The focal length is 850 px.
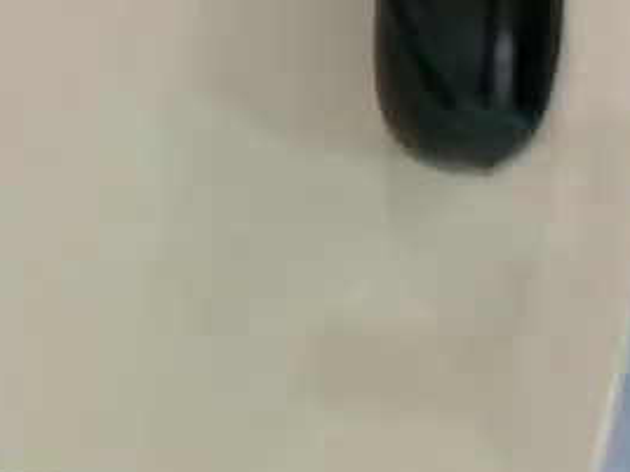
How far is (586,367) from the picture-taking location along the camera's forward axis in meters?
0.389

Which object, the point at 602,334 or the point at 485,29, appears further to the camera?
the point at 602,334

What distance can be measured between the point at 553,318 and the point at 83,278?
0.717 ft

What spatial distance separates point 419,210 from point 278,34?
9.9 cm

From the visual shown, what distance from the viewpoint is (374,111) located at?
1.232ft

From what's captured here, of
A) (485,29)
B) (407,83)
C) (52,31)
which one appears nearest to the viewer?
(407,83)

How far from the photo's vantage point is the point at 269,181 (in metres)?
0.380

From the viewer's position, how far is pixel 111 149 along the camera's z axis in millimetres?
378

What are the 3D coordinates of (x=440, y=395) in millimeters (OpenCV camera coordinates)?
(59, 73, 391)

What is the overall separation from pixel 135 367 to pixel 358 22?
0.188 meters

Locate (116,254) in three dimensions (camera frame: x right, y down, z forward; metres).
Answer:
(-0.090, 0.008, 0.384)

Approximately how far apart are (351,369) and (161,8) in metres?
0.185

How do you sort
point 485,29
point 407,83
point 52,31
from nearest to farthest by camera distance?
point 407,83
point 485,29
point 52,31

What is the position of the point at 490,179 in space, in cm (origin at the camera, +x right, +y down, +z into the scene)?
(7.9, -2.6, 37.9)

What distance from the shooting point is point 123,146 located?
378 mm

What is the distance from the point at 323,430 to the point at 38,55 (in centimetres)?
21.9

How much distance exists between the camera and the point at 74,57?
37.3 centimetres

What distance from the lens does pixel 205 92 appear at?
0.375 metres

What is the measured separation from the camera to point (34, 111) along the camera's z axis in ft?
1.233

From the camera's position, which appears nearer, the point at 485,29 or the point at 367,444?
the point at 485,29

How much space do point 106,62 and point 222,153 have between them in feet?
0.219

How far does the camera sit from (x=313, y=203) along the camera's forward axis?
0.381 meters
